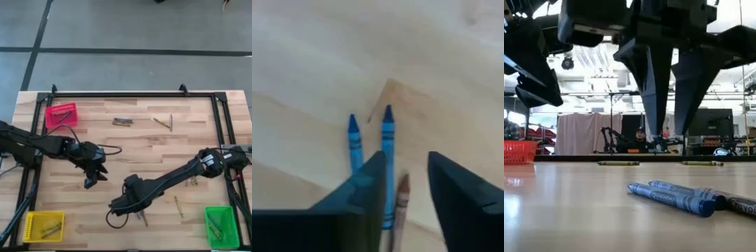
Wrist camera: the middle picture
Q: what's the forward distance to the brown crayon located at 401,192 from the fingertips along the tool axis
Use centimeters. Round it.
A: Roughly 4 cm ahead of the tips.
